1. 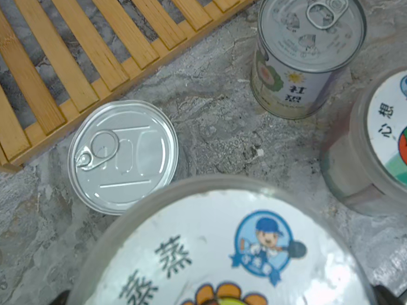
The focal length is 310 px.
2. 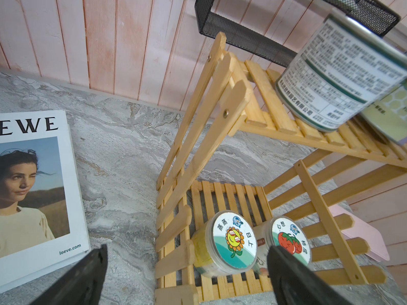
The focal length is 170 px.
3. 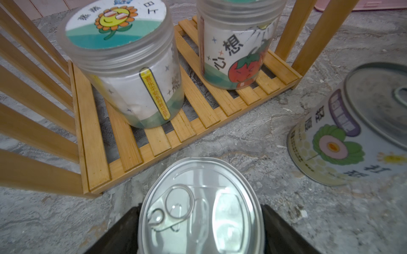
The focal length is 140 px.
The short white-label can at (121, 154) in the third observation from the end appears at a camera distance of 21.7 cm.
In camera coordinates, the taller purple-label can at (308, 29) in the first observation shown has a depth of 20.3 cm.
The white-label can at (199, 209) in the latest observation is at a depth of 8.6 cm.
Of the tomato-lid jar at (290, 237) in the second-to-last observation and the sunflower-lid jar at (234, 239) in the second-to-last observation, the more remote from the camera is the tomato-lid jar.
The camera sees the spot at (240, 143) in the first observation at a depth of 27.1 cm.
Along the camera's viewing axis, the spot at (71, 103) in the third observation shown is 18.5 cm out.
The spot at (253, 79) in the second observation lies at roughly 18.6 cm from the camera.
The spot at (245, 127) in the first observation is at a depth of 27.3 cm.
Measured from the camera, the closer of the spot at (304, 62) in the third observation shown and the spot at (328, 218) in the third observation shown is the spot at (328, 218) in the third observation shown.
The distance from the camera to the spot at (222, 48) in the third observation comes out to 13.7 cm.
